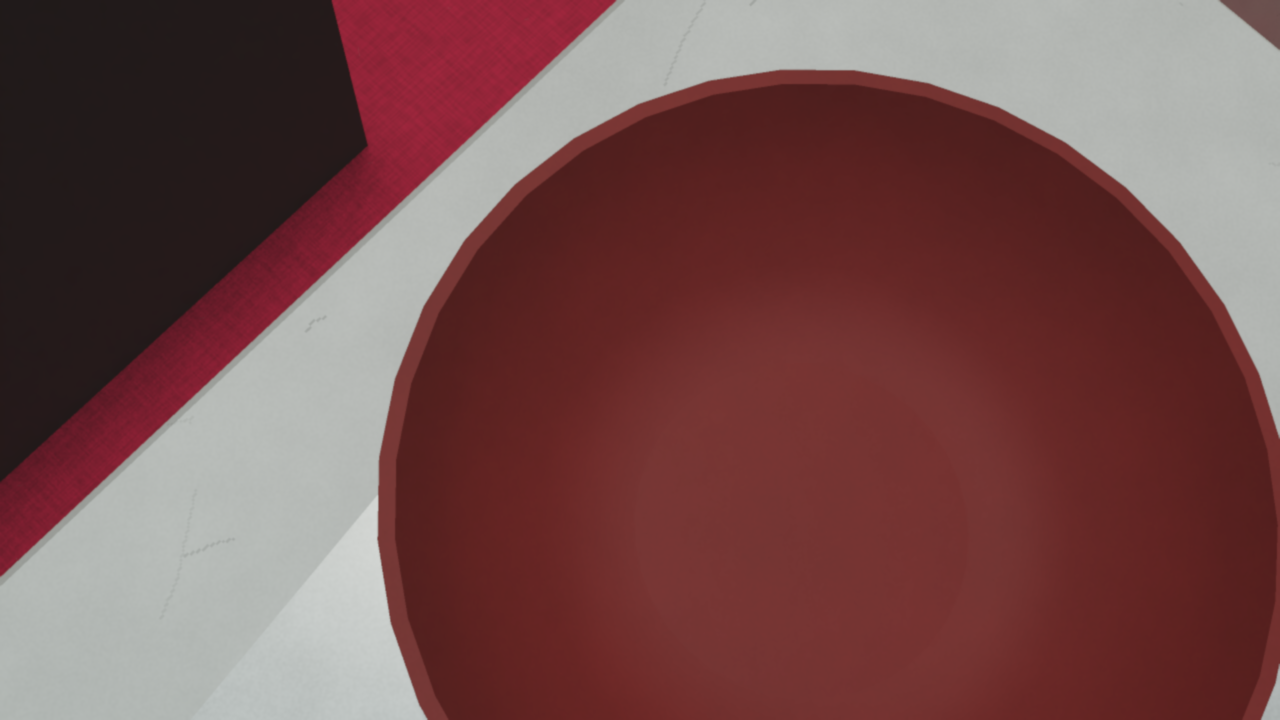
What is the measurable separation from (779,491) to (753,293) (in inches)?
1.63

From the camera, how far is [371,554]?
0.292 m

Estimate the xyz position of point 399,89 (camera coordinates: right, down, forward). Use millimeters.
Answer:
(-186, -210, 1130)

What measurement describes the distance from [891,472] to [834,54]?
9.7 centimetres

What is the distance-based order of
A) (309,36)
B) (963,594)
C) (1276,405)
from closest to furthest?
(963,594)
(1276,405)
(309,36)

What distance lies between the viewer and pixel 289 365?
30.0 centimetres

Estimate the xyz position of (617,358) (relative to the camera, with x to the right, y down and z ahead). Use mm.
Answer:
(-5, 0, 297)

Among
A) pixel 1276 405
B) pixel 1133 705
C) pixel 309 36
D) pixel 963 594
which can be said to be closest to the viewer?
pixel 1133 705

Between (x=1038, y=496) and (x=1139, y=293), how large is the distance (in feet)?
0.152

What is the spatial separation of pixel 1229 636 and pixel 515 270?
0.147 metres

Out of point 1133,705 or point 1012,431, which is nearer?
point 1133,705

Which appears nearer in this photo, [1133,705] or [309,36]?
[1133,705]

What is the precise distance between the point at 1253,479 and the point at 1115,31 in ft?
0.391

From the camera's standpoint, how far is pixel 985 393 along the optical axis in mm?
303

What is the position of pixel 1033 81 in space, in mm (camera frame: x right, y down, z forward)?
(89, -63, 331)

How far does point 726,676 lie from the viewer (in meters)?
0.287

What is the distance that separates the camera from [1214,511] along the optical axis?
27.4 cm

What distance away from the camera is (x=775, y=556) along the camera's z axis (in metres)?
0.294

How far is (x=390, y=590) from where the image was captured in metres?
0.247

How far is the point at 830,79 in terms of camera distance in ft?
0.912

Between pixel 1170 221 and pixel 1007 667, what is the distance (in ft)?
0.356

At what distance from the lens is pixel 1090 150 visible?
1.075ft
